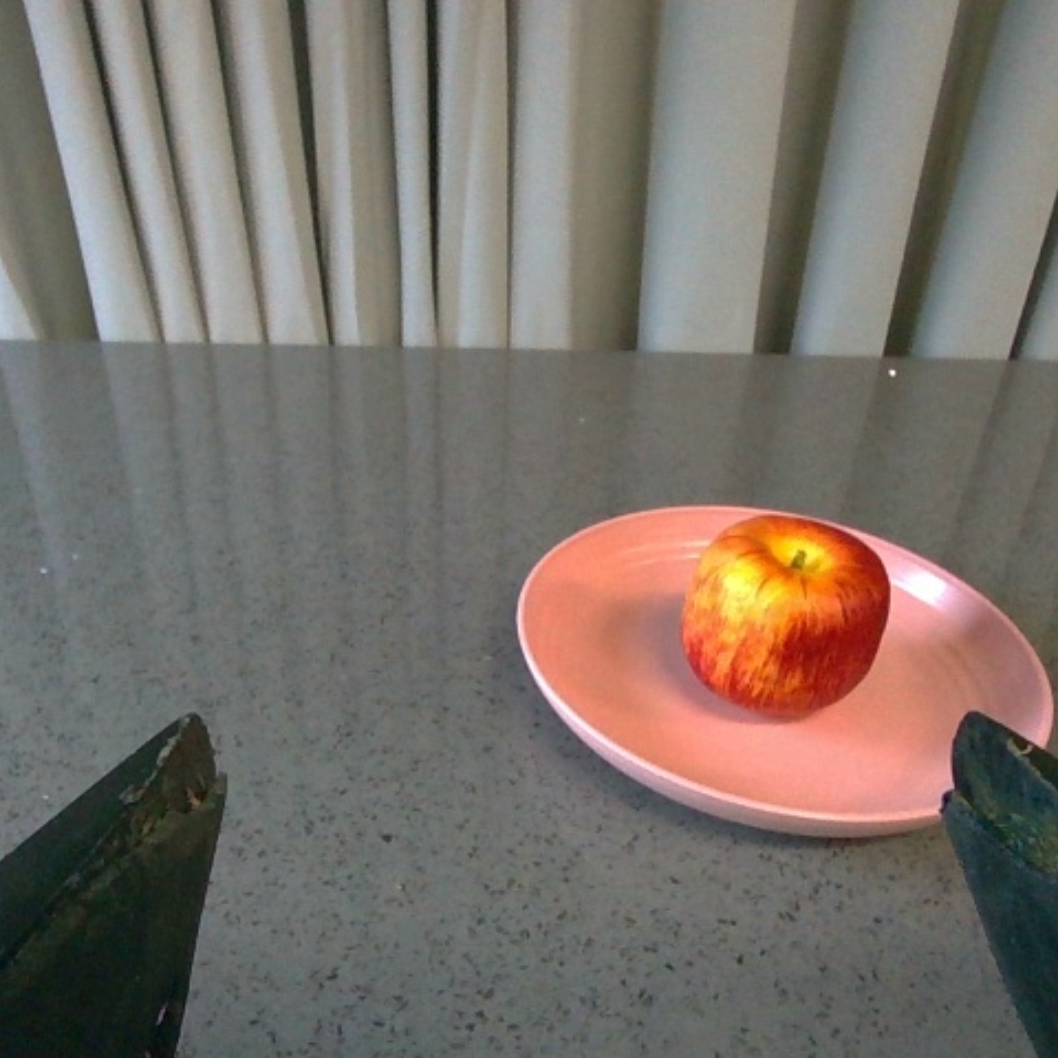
Assuming the axes x right, y down, z forward, what is the location of the apple in centimetres relative to the camera? -> 9.9, 2.5, 29.2
